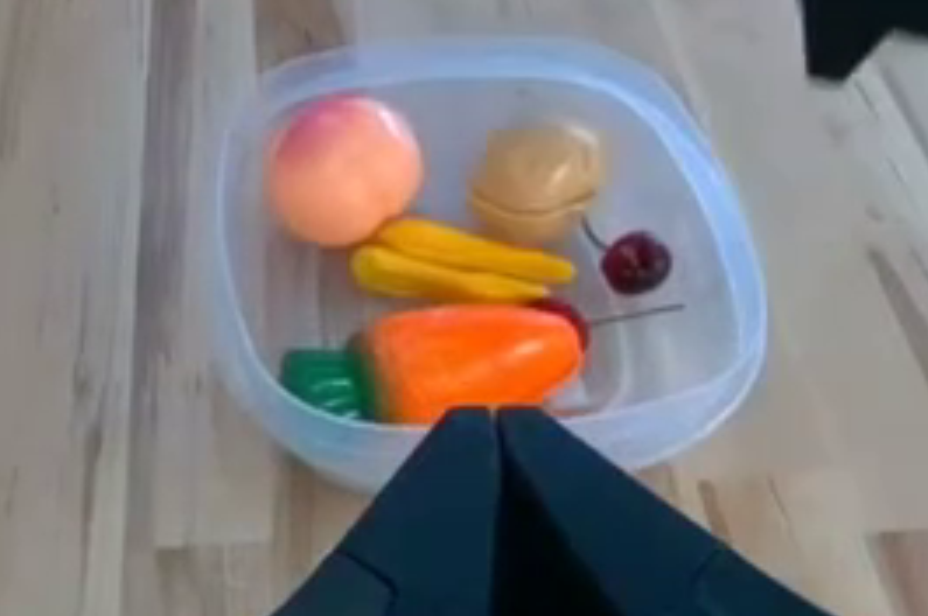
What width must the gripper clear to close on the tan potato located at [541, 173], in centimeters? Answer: 4.1 centimeters wide.
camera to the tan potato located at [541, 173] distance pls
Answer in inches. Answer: It's about 15.3 inches away.
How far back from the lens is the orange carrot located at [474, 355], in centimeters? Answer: That's 33.7 centimeters.
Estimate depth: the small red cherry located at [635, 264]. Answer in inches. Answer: About 15.2 inches.
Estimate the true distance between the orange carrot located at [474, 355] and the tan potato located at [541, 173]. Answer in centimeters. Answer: My estimate is 8.3 centimeters.
